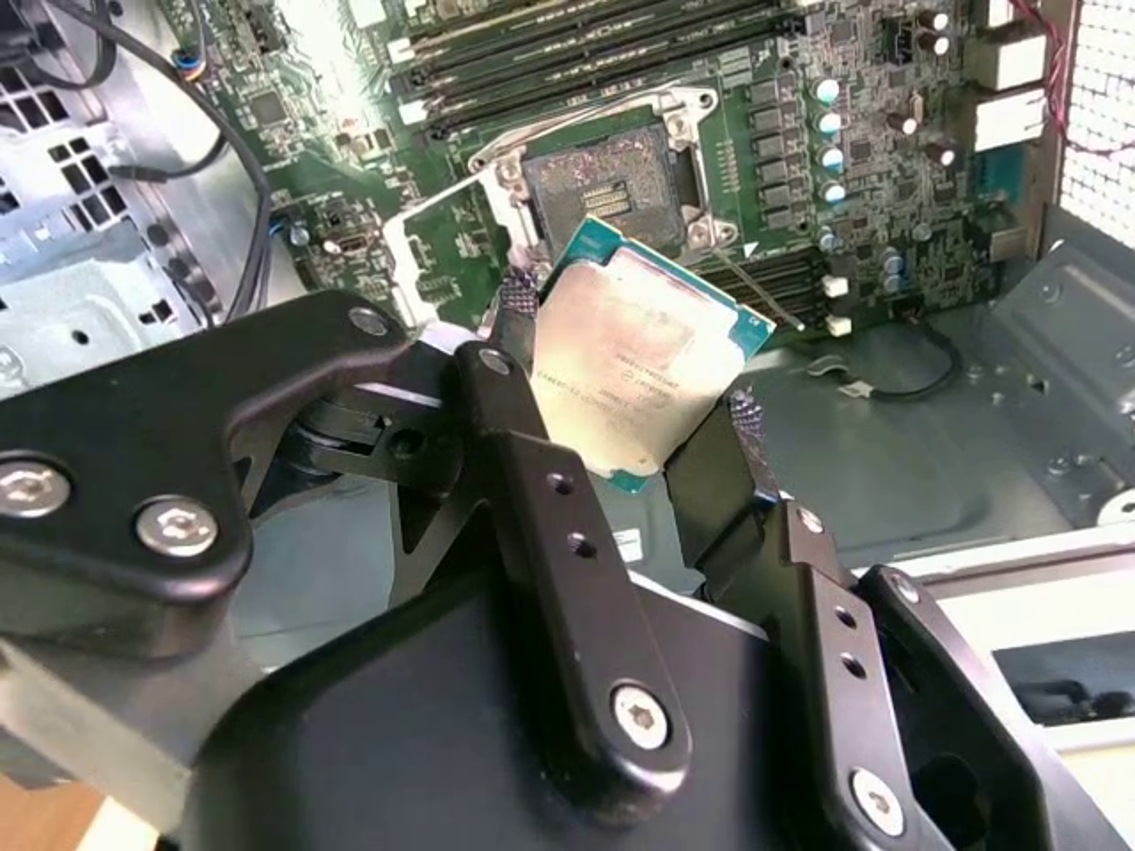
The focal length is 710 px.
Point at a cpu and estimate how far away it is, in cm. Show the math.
Position in the image: (642, 360)
Edges: (537, 308), (708, 411)
Apparent size = sqrt((708 - 537)^2 + (411 - 308)^2) = 200 px
Real size ≈ 4.0 cm
Depth = focal length * real size / apparent size = 710 * 4.0 / 200 = 14.2 cm
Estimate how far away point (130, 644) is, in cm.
6.0
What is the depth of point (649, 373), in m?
0.140
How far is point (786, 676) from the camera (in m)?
0.084
